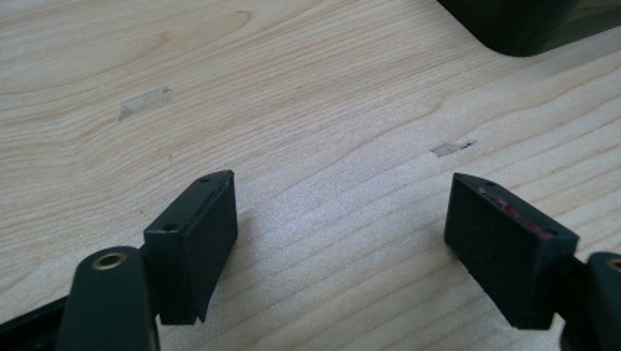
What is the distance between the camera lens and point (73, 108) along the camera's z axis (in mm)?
132

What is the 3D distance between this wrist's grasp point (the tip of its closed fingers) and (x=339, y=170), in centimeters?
1.1

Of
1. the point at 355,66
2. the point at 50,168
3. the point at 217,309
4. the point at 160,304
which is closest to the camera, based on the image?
the point at 160,304

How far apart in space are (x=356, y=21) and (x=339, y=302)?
0.13 metres

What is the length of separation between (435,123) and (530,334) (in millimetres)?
79

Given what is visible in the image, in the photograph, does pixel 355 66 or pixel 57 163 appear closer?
pixel 57 163

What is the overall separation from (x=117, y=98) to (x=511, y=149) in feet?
0.54

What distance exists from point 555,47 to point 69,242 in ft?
0.72

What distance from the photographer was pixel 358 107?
0.13 meters

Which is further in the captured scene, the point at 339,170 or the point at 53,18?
the point at 53,18

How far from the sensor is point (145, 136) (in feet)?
0.41

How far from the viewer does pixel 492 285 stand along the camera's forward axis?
72 millimetres

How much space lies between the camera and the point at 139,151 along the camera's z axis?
4.84 inches

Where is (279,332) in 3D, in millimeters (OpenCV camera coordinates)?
(-9, 47, 94)

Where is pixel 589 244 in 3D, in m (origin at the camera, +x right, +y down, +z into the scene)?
(0.094, 0.023, 0.107)

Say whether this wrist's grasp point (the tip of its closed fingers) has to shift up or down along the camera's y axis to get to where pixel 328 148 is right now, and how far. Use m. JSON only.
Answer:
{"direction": "up", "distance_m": 0.018}

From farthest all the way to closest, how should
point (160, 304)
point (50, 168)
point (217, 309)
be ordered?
point (50, 168), point (217, 309), point (160, 304)

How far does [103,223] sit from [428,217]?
0.372 feet

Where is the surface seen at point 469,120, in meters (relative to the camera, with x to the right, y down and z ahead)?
(0.066, -0.023, 0.131)

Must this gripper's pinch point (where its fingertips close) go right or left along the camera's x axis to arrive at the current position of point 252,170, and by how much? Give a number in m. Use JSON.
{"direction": "left", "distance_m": 0.031}

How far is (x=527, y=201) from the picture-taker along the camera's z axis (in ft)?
0.37

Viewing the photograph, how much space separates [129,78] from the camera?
0.462 feet

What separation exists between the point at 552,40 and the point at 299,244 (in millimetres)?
145

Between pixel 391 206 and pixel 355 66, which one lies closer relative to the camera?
pixel 391 206

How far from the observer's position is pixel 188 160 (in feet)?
0.40

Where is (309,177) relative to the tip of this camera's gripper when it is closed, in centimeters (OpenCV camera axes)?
(-1.0, -0.7, 0.5)

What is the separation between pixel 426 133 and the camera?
12.8 cm
